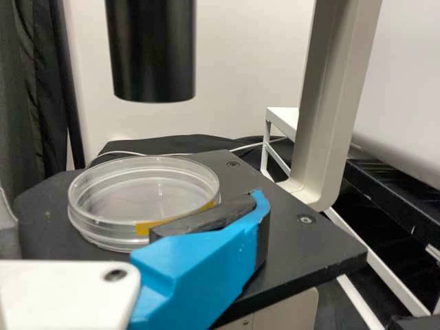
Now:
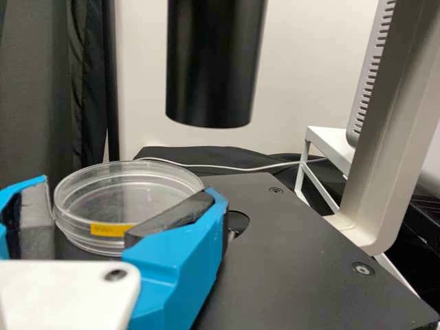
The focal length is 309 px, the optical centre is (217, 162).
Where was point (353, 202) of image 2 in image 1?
[300, 166]
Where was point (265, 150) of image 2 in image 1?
[231, 135]
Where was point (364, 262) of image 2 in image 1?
[307, 213]
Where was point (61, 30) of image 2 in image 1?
[8, 27]
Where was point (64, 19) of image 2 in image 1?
[10, 16]
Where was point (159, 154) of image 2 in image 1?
[125, 147]
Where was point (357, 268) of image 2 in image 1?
[301, 219]
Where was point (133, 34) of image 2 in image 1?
[84, 27]
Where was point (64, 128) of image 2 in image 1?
[22, 129]
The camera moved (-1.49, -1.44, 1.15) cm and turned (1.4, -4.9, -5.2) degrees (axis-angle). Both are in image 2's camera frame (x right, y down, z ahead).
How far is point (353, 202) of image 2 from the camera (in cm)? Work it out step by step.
Match in image 1: (300, 166)
Lens distortion: small
With the camera's turn undone = (300, 166) rotated by (-1.4, 4.9, 5.2) degrees = (328, 183)
Disparity in x = 328 - 353 = -25 px
Pixels from centre = 328 - 217 = 111 px
Depth = (focal length × move right - pixels from centre × move ahead) / disparity = (309 × (-1.49) - 111 × 1.15) / (-25) = (-460.41 - 127.65) / (-25) = -588.06 / (-25) = 23.5 cm
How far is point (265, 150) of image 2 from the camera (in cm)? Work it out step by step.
Match in image 1: (231, 135)
Lens distortion: small
With the camera's turn undone = (231, 135) rotated by (-1.4, 4.9, 5.2) degrees = (260, 145)
Disparity in x = 260 - 265 = -5 px, too small to triangulate
Depth ≈ 84.4 cm
